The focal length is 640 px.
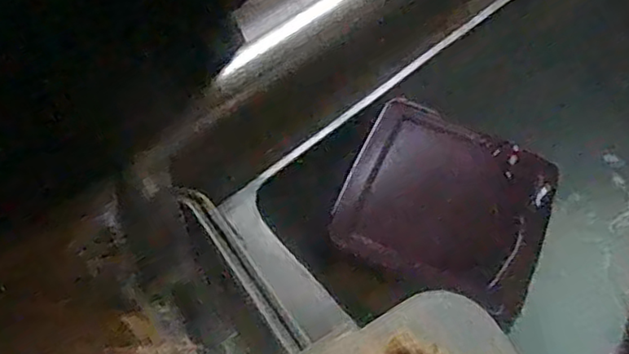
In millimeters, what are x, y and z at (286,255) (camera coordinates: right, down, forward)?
(-23, 63, 514)

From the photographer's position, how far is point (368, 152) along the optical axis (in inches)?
22.52

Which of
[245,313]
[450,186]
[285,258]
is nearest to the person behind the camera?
[245,313]

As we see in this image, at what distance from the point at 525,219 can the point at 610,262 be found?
0.266ft

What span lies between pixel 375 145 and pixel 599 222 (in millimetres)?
205

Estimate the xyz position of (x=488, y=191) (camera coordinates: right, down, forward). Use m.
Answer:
(0.154, 0.013, 0.567)

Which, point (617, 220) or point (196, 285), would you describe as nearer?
point (196, 285)

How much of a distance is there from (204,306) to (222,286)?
0.017 metres

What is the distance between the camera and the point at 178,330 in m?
0.383

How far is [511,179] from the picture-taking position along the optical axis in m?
0.571

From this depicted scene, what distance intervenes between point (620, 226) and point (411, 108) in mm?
207

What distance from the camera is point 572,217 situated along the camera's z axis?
0.577m

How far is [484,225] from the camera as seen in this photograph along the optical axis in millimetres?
553

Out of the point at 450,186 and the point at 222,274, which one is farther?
the point at 450,186

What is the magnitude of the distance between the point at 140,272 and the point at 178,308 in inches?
1.35

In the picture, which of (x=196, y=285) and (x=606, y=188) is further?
(x=606, y=188)

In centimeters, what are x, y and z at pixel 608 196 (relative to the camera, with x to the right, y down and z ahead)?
(26.1, 1.8, 57.0)

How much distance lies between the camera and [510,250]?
544 millimetres

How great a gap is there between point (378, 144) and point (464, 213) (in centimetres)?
9.6

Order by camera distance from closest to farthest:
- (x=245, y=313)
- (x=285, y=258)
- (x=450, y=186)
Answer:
1. (x=245, y=313)
2. (x=285, y=258)
3. (x=450, y=186)

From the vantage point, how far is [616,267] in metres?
0.546

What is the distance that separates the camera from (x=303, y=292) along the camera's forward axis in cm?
50.1

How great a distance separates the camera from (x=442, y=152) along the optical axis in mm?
578
